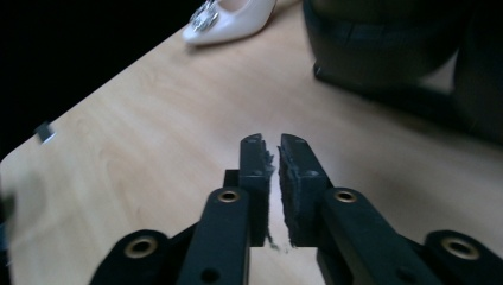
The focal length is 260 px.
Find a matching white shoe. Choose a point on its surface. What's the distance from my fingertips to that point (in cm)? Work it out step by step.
Where the fingertips would meet: at (271, 162), depth ≈ 11.2 cm
Matching white shoe: at (228, 20), depth ≈ 36.1 cm
Forward = object depth - fingertip depth = 36.1 - 11.2 = 24.9 cm
Right of the fingertips ≈ -4.0 cm
Down from the fingertips ≈ -18.0 cm
Total distance = sqrt(forward^2 + right^2 + down^2) = sqrt(24.9^2 + (-4.0)^2 + (-18.0)^2) = 31.0 cm
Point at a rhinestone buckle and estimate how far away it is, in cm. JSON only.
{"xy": [203, 19], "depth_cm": 37.1}
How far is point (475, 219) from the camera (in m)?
0.17
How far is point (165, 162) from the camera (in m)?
0.28
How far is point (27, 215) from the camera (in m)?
0.29
